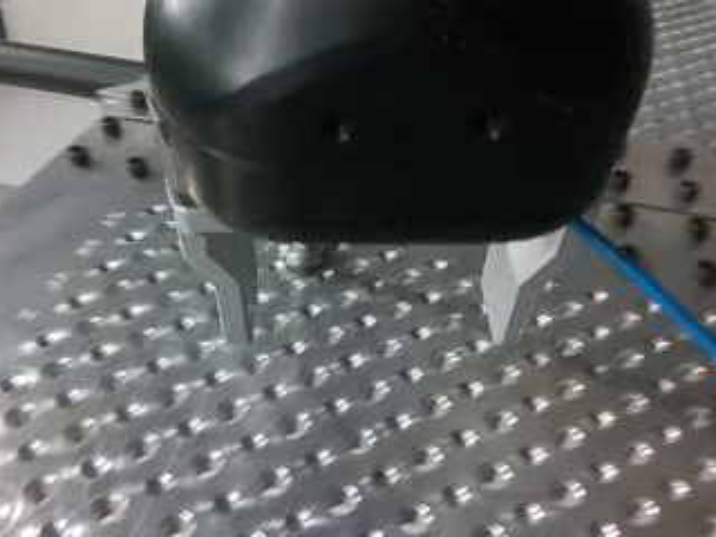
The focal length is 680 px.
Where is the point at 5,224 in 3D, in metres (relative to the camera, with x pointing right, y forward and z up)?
(-0.142, 0.269, 0.018)

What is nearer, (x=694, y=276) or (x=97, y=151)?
(x=694, y=276)

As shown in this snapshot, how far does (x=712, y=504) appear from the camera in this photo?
0.637 feet

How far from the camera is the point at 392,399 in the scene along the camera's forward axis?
0.701 ft

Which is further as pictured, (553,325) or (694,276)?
(694,276)

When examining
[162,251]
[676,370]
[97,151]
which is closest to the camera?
[676,370]

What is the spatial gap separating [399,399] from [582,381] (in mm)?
62

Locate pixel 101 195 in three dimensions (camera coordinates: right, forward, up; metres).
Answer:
(-0.110, 0.288, 0.031)

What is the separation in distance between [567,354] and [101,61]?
36.9cm

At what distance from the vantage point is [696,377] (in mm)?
235

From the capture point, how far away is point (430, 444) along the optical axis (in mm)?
199

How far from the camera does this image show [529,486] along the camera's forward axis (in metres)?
0.192

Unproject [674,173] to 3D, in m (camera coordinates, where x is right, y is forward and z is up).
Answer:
(0.151, 0.336, 0.045)

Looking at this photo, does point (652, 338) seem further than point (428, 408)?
Yes

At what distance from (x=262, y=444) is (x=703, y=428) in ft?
0.448

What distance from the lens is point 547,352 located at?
23.6 cm

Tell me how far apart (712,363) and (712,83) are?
246 mm

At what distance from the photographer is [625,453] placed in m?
0.206

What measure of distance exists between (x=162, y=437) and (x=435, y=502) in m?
0.077

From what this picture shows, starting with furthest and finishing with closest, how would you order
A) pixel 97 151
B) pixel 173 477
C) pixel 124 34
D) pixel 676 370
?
pixel 124 34
pixel 97 151
pixel 676 370
pixel 173 477

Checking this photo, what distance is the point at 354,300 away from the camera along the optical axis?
0.819ft

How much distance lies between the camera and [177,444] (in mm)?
186

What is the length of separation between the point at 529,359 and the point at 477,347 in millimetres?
17
